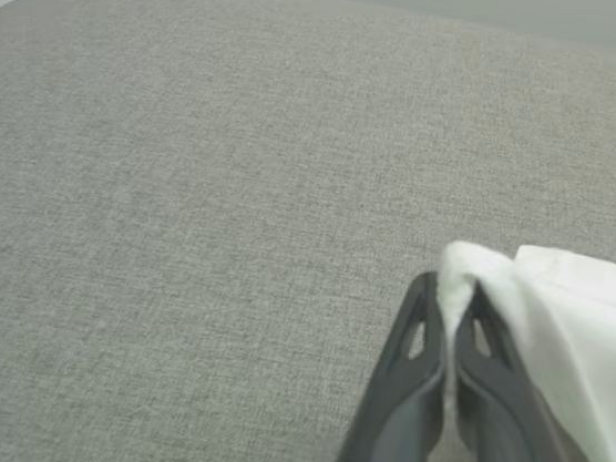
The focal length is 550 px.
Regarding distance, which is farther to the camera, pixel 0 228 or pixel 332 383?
pixel 0 228

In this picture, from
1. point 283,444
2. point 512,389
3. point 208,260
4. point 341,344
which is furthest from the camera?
point 208,260

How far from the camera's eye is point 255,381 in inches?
6.70

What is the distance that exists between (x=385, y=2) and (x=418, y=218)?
0.503 m

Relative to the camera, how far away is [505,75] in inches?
12.06

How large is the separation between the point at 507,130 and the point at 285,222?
4.95 inches

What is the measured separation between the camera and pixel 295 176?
0.235 m

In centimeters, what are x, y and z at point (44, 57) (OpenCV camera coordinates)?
(-13.7, -9.3, 32.3)

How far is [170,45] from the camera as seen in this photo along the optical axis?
32.8 cm

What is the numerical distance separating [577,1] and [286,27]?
0.402 m

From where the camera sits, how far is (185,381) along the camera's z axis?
0.171 metres

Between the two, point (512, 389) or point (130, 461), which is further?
point (130, 461)

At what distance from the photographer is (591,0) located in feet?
1.845

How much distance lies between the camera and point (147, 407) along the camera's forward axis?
0.167 m

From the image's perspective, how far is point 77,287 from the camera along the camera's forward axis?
0.650ft

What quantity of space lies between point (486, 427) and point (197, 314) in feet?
0.438

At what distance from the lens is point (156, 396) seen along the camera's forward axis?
169 millimetres

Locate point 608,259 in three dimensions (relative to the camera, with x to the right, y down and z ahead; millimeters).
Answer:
(118, 11, 195)

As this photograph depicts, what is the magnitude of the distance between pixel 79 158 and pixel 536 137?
207mm

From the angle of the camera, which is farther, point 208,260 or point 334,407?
point 208,260

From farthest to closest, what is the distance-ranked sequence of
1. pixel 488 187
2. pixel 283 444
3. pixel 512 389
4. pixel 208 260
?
pixel 488 187, pixel 208 260, pixel 283 444, pixel 512 389

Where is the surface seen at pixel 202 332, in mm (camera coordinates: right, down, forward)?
(-33, 33, 183)

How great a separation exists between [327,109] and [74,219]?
0.121 metres
